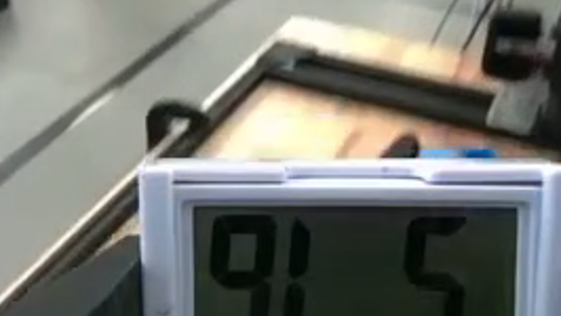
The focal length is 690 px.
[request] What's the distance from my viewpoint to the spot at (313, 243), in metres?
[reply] About 0.092 m.
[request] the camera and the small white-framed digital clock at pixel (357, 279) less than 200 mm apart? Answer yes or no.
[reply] yes
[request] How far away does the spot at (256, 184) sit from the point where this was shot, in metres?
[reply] About 0.091 m.
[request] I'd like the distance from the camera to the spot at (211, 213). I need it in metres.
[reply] 0.092 m or so.
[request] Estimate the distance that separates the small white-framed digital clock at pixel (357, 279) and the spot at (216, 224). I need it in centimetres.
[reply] Around 2.0 cm.
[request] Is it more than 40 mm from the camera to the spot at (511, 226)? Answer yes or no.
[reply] yes
